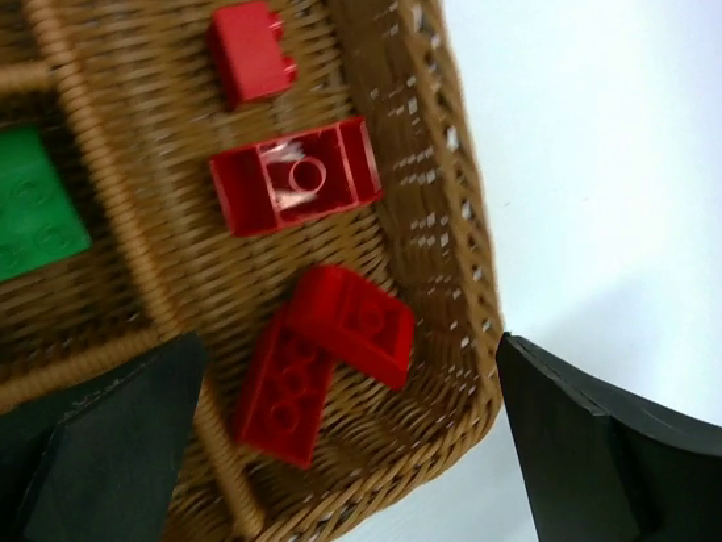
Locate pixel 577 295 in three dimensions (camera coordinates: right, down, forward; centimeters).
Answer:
(13.9, 1.6, 32.5)

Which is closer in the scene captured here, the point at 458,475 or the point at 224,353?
the point at 224,353

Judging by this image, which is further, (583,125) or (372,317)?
(583,125)

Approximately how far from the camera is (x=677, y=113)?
34.0cm

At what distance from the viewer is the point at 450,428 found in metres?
0.22

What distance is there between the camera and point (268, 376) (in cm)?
21.3

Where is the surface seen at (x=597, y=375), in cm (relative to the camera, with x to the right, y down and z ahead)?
(16.1, 7.1, 34.4)

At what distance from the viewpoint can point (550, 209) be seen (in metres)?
0.30

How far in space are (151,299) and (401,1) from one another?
13.6 centimetres

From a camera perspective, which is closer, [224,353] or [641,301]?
[224,353]

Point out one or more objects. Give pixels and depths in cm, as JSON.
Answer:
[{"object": "red legos", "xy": [299, 175], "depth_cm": 18.9}, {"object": "tray", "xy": [451, 226], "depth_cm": 21.1}]

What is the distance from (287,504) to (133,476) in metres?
0.12

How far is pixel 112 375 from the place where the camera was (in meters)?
0.11

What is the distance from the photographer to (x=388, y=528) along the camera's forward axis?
0.29 metres

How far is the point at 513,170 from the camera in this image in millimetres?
289

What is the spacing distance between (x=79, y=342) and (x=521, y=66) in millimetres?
252

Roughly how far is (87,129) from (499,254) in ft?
0.71

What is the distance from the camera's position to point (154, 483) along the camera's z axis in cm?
11.7
